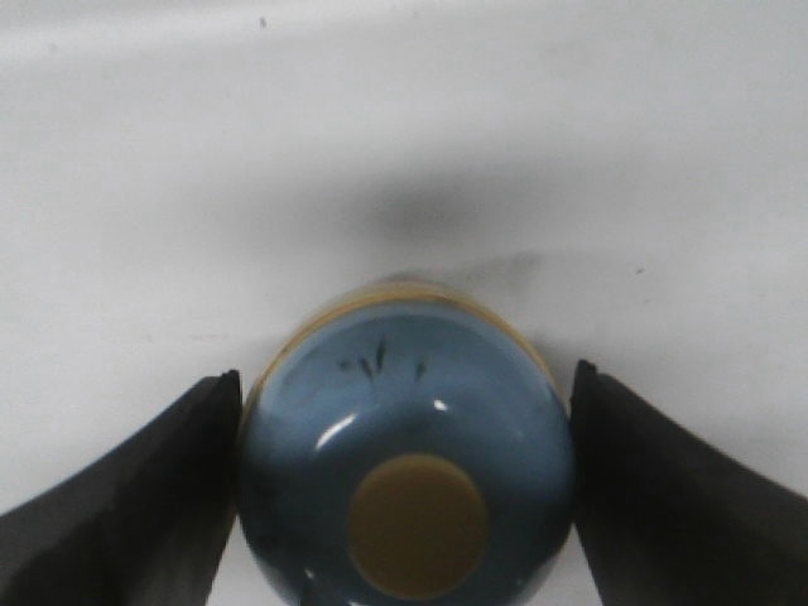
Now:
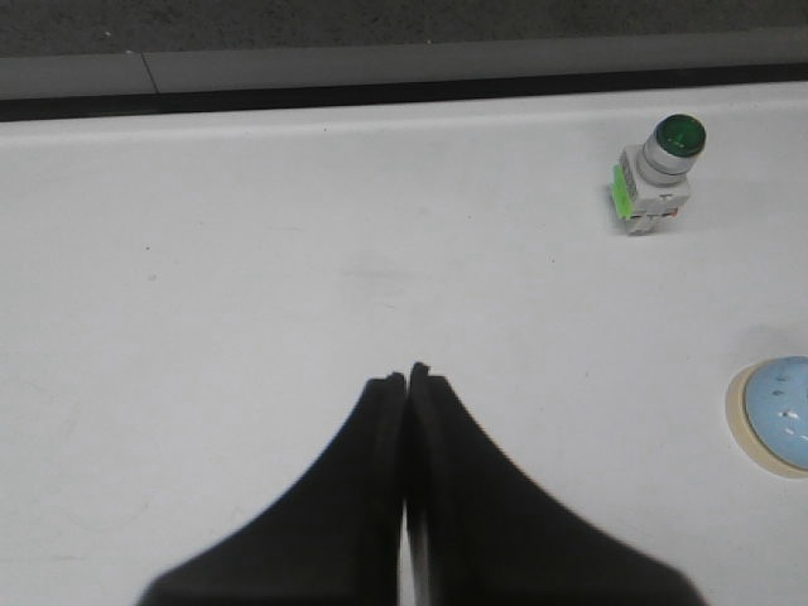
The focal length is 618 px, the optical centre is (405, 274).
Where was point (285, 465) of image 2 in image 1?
out of view
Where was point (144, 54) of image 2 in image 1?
out of view
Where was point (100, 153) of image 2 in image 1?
out of view
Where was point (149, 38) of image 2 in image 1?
out of view
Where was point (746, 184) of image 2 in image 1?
out of view
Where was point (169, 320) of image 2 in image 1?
out of view
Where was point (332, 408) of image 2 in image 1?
out of view
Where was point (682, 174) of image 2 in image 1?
out of view
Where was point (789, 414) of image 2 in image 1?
out of view
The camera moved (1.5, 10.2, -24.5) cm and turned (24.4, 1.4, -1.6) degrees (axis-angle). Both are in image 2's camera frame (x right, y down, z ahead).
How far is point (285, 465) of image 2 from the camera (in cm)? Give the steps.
Match in image 1: out of view, so can't triangulate
Estimated depth: about 31.2 cm
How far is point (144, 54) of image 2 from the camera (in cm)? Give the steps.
Match in image 1: out of view, so can't triangulate
Estimated depth: about 35.1 cm
